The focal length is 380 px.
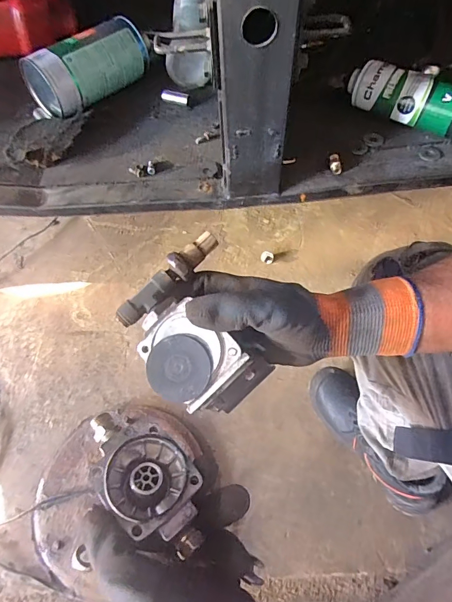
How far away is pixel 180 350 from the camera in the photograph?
28.7 centimetres

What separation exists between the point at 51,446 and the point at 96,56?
0.674 m

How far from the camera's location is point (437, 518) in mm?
640

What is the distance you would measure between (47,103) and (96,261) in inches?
15.95

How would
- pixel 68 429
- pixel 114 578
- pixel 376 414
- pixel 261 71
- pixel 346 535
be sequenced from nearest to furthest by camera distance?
pixel 114 578 < pixel 261 71 < pixel 376 414 < pixel 346 535 < pixel 68 429

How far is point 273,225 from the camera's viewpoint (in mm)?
991

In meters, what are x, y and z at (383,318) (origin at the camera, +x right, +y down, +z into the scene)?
(0.124, 0.014, 0.302)

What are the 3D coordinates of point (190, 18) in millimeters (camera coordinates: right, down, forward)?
(-58, -456, 620)

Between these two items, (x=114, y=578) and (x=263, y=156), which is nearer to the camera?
(x=114, y=578)

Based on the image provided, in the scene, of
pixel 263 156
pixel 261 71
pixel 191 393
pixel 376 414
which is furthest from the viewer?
pixel 376 414

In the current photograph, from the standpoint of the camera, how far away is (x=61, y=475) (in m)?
0.684

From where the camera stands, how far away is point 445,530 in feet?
2.058

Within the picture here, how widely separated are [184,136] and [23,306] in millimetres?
568

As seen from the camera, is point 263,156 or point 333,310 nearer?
point 333,310

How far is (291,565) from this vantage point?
0.621m

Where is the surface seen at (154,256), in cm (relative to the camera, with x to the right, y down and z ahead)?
(-17.6, -11.0, 94.5)

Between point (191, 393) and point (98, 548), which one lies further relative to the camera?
point (191, 393)

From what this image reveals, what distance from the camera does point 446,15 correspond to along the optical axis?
0.614 metres

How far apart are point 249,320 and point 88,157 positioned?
0.421 metres

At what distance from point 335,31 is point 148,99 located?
358mm

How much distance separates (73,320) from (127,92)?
489 millimetres

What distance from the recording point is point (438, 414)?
0.383m

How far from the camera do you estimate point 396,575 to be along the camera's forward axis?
24.10 inches
